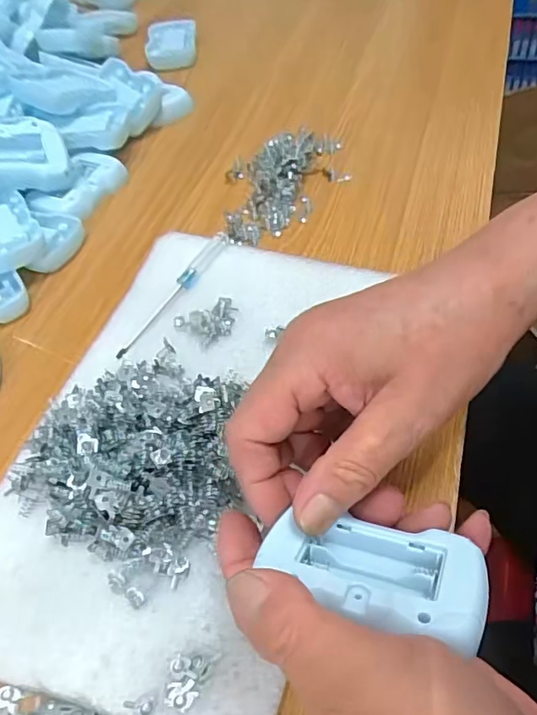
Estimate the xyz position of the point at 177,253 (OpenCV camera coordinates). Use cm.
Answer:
(-6.5, -7.3, 41.5)

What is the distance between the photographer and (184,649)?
0.764 ft

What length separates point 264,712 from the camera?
0.693 feet

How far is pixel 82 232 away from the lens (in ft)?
1.506

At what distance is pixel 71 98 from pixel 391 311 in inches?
17.58

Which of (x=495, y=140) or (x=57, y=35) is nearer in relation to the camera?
(x=495, y=140)

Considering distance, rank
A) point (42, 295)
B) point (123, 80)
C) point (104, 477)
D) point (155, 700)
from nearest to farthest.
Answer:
point (155, 700), point (104, 477), point (42, 295), point (123, 80)

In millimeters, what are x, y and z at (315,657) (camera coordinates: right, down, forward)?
(14, 89, 149)

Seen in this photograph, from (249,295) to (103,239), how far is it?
0.153 metres

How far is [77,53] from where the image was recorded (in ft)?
2.096

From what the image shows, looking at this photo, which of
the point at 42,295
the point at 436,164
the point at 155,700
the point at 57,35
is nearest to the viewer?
the point at 155,700

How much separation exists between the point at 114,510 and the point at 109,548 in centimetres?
2.1

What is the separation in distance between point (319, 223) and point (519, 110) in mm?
750

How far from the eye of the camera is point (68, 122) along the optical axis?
52.0 centimetres

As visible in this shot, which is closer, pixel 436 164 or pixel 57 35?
pixel 436 164

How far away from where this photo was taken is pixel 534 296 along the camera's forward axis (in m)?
0.208

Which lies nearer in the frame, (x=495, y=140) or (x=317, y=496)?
(x=317, y=496)

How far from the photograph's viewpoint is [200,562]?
0.259 metres

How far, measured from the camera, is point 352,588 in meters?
0.183

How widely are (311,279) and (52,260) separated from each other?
0.201 metres

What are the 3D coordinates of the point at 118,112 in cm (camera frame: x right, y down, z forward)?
(-13.2, -21.6, 54.1)

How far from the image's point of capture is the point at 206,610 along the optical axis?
244 mm

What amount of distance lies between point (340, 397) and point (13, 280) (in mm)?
316
